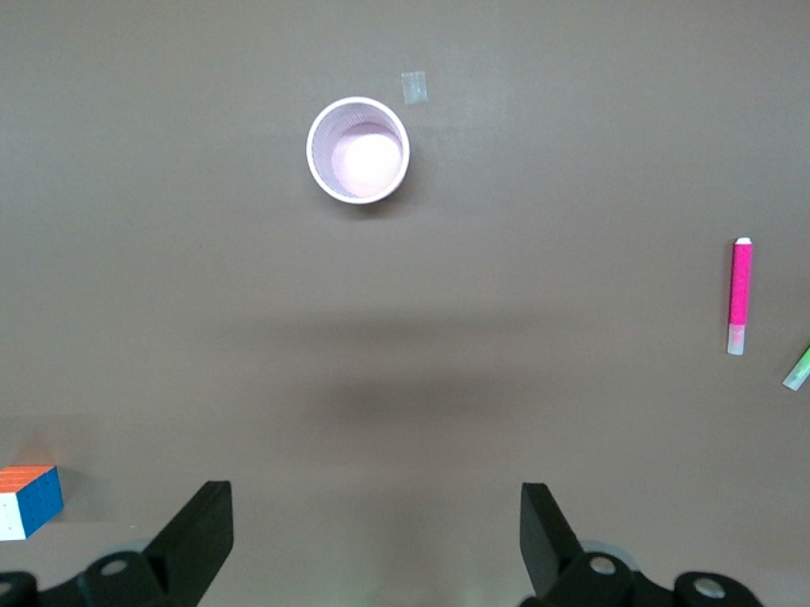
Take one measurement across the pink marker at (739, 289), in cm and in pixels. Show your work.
Actual size ≈ 13.3 cm
Edge pixels: (736, 354), (743, 238)
Size in the image = sqrt((743 - 736)^2 + (354 - 238)^2) = 116 px
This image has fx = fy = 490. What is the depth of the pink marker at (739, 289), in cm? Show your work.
Distance from the camera = focal length * actual size / size in the image = 490 * 13.3 / 116 = 56.2 cm
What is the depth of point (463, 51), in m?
0.50
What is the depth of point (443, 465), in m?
0.60
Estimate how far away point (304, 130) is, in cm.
51.4
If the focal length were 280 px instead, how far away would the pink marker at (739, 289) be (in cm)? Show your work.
Distance from the camera = focal length * actual size / size in the image = 280 * 13.3 / 116 = 32.1 cm
